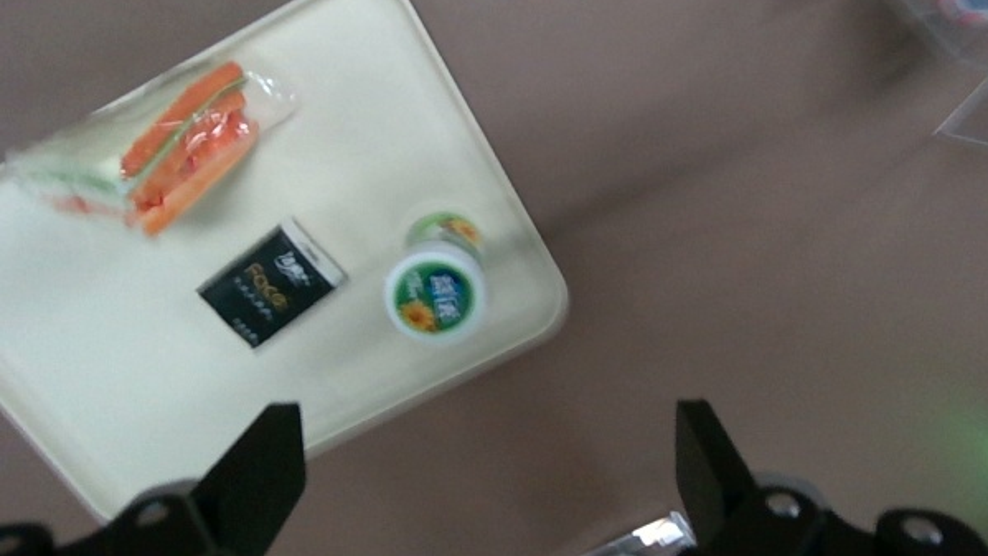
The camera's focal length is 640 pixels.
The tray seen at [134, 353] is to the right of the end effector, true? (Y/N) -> N
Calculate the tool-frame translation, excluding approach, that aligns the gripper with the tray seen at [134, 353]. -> left by 26.9 cm and down by 9.6 cm
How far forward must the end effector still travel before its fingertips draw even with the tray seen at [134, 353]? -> approximately 27.0 cm
